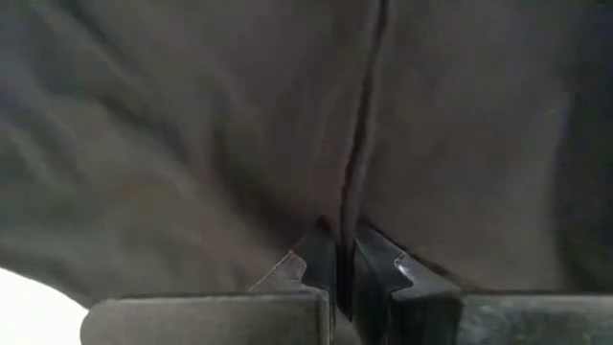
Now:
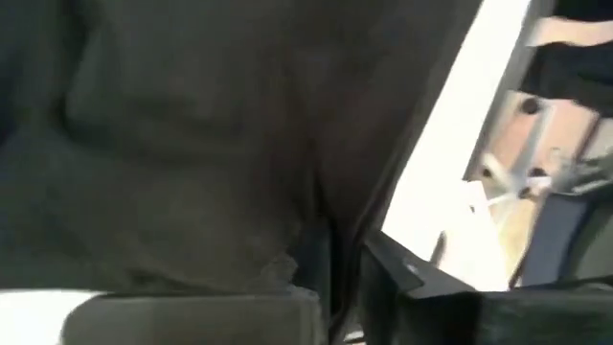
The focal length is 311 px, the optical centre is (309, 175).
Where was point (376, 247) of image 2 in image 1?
on the gripper
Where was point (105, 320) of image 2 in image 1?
on the gripper
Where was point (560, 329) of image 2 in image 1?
on the gripper
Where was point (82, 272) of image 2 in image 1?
out of view
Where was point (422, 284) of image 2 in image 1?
on the gripper
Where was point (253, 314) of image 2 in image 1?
on the gripper
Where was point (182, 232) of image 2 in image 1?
out of view
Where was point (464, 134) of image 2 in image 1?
out of view
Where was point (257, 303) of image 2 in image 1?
on the gripper
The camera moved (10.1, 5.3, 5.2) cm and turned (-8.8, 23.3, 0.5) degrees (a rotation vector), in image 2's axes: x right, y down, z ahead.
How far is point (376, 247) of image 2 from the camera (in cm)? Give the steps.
In image 1: it moves with the camera, so can't triangulate
Depth by eye: about 7.7 cm
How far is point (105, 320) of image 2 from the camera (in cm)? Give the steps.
In image 1: it moves with the camera, so can't triangulate
Depth by eye: about 3.6 cm
